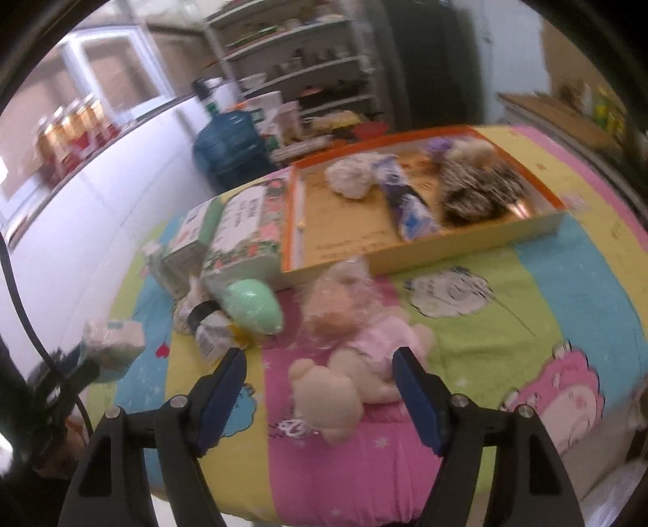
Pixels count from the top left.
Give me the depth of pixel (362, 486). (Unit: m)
0.128 metres, roughly.
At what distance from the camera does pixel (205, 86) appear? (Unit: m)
0.656 metres or so.
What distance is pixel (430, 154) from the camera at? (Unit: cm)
It's about 26.4 centimetres away.
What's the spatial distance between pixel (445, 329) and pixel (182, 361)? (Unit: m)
About 0.268 metres.
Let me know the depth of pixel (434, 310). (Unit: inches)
Around 7.4 inches.
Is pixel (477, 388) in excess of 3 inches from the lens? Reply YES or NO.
YES
